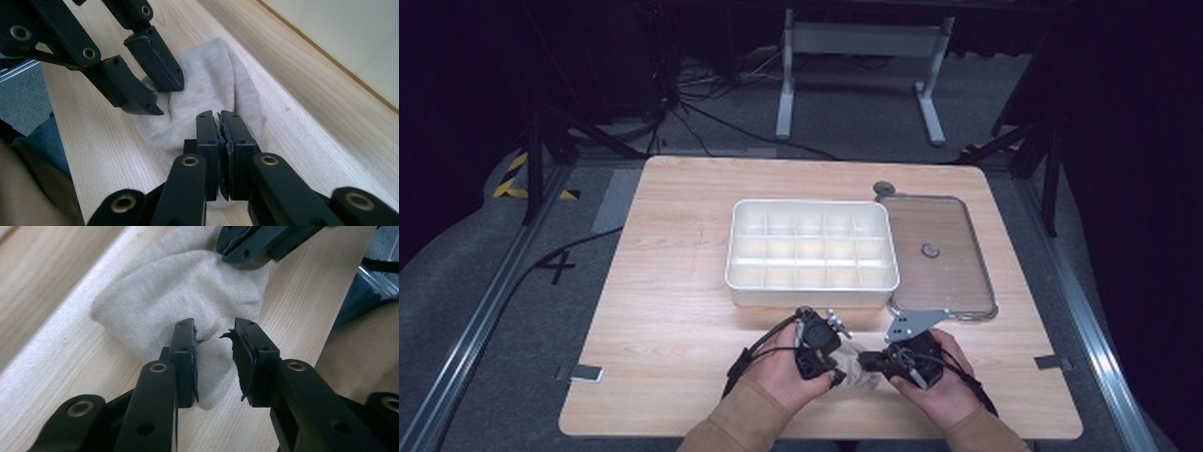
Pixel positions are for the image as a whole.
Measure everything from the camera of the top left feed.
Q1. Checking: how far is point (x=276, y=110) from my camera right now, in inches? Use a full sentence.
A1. Looking through the camera, point (x=276, y=110) is about 5.9 in away.

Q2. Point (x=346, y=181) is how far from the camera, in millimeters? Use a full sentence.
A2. From the viewpoint of this photo, point (x=346, y=181) is 124 mm away.

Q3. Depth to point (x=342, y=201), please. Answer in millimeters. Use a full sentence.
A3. The camera is separated from point (x=342, y=201) by 48 mm.

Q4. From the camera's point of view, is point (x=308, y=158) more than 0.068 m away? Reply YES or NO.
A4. YES.

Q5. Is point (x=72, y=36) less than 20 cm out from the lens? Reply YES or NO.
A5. YES.

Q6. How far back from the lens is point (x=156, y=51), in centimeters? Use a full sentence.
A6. Looking through the camera, point (x=156, y=51) is about 11.4 cm away.

